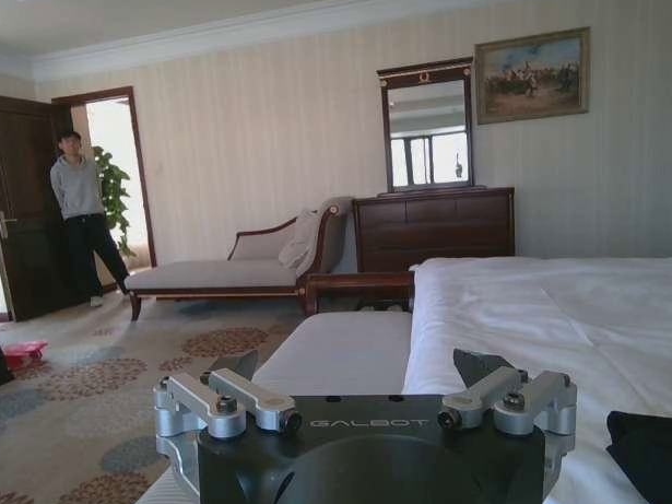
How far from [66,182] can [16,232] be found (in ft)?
2.032

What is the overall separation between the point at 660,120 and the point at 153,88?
4.231 m

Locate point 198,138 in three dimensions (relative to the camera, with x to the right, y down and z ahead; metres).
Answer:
(-1.284, -1.059, 4.007)

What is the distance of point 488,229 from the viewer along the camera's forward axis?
310.1cm

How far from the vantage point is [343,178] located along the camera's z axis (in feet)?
12.347

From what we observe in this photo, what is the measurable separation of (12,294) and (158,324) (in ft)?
4.991

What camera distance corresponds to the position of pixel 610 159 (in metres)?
3.285

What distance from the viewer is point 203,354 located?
2.677m

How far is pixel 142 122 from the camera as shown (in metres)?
4.111

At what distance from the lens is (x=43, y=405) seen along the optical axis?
83.47 inches

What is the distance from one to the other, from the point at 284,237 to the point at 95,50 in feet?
8.479

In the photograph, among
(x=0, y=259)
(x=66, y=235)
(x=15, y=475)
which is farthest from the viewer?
(x=66, y=235)

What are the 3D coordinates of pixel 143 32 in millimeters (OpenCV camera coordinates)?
(-1726, -1970, 3847)

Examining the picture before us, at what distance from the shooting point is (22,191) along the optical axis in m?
3.913

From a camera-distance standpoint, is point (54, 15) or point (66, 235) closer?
point (54, 15)

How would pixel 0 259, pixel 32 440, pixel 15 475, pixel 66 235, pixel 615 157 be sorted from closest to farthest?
1. pixel 15 475
2. pixel 32 440
3. pixel 615 157
4. pixel 0 259
5. pixel 66 235

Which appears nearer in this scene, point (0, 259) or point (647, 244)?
point (647, 244)

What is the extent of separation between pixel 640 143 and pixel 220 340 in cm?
339.7

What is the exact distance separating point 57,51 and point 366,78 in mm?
3026

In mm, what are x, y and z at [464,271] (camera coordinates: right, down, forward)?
(447, 69, 1494)

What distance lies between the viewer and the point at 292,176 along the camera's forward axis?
3860 mm

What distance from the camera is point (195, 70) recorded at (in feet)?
12.841

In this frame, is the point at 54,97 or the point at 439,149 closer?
the point at 439,149
